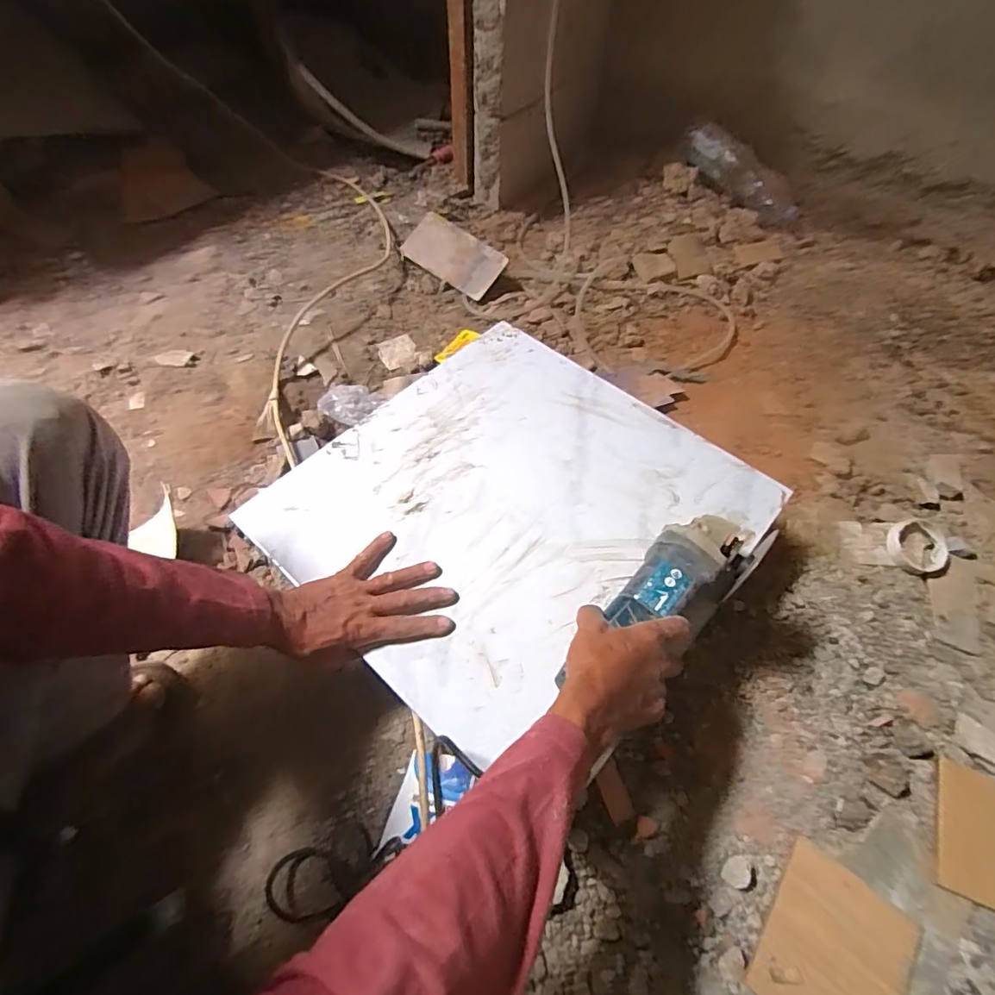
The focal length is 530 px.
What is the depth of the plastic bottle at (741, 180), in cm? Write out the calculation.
Endpoints: (685, 136), (798, 213)
True size ≈ 32.1 cm
Size in pixels = √((798 − 685)² + (213 − 136)²) = 137 px
Distance = focal length × true size / size in pixels = 530 × 32.1 / 137 = 124.2 cm
